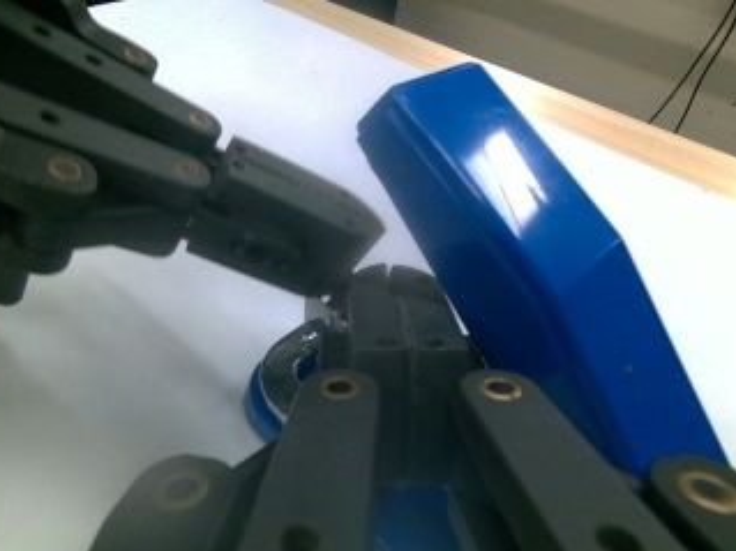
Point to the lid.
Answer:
(527, 266)

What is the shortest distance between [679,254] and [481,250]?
16.7 cm

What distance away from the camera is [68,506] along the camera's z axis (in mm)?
116

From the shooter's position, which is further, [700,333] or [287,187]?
[700,333]

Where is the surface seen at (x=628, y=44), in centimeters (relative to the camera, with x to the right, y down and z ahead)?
(58.7, -52.1, 115.2)

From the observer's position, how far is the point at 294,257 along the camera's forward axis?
101 mm

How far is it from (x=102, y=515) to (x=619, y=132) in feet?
1.117

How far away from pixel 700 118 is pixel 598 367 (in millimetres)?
1366

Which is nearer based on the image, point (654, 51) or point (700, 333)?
point (700, 333)

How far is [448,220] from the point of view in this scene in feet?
0.268

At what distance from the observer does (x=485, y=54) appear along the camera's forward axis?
137.1cm

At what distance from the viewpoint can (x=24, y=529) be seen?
0.112 meters

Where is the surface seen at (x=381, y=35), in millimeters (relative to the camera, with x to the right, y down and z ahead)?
(11, -195, 408)

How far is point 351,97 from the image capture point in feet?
0.919

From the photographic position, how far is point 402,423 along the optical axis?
75mm

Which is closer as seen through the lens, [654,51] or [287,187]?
[287,187]

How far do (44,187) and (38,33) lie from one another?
0.045 m

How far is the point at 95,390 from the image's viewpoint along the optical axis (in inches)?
5.44
